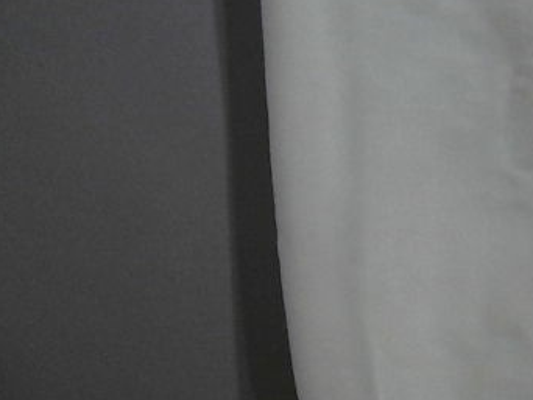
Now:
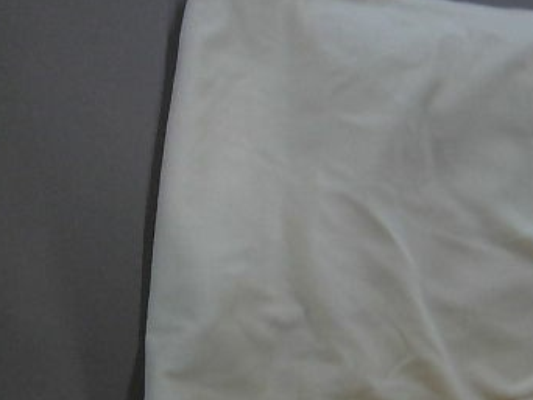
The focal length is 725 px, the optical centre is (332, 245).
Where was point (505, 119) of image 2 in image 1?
out of view
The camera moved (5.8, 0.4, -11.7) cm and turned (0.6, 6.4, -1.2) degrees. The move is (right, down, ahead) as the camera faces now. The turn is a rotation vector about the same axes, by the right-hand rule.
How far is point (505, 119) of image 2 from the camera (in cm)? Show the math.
Match in image 1: out of view, so can't triangulate
Depth by eye ≈ 35.3 cm
